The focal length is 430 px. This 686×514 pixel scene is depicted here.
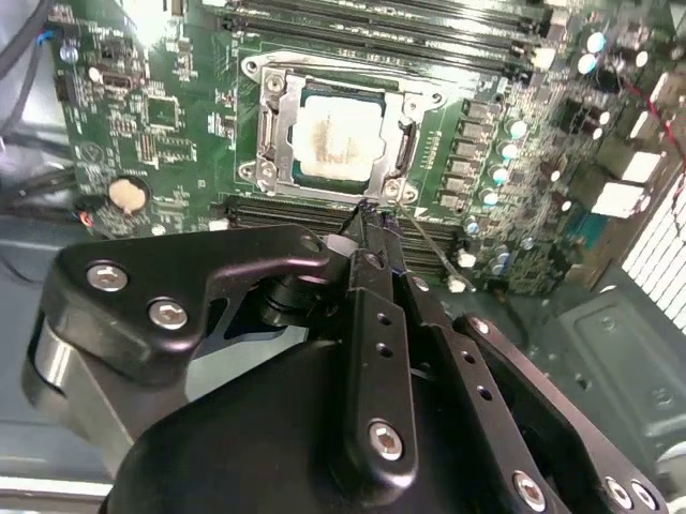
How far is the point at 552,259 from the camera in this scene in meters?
0.269

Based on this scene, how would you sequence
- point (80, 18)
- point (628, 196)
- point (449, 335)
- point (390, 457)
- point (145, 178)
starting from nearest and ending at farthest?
point (390, 457)
point (449, 335)
point (80, 18)
point (628, 196)
point (145, 178)

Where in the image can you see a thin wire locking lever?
[441, 255]

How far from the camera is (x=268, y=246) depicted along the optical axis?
0.330ft

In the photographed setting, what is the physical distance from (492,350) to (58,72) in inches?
9.21

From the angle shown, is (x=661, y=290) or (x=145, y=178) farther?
(x=145, y=178)

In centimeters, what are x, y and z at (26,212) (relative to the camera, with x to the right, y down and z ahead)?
(-19.8, -2.7, 26.5)

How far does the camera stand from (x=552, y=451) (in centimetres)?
9.0

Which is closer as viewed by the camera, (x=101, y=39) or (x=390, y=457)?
(x=390, y=457)

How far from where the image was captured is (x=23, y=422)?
0.538ft

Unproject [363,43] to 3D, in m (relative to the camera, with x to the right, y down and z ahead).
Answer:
(0.011, -0.100, 0.200)

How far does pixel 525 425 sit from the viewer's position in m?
0.096

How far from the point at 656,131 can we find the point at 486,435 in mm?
215

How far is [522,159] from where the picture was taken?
0.236m

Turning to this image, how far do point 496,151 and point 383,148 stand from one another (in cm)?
6.3

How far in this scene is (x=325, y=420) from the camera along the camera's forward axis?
0.228 ft

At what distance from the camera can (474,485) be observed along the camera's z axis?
6.7cm

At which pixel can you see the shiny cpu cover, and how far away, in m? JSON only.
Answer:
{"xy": [277, 129], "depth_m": 0.219}

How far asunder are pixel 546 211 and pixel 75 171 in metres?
0.274
